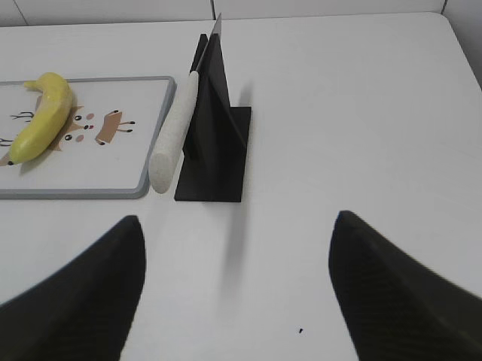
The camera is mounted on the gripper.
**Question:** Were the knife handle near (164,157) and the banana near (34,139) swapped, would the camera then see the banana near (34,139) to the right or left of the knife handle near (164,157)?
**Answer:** Right

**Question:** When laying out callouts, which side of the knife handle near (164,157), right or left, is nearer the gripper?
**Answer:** Right

